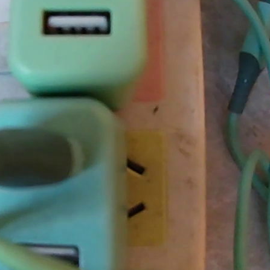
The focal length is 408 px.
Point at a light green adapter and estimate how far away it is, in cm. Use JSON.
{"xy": [77, 13], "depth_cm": 7.3}
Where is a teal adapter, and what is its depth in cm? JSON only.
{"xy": [60, 217], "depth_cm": 6.8}
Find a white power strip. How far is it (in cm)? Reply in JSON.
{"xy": [170, 74], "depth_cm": 12.1}
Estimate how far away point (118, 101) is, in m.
0.082
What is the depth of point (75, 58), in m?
0.071
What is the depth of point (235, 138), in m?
0.144
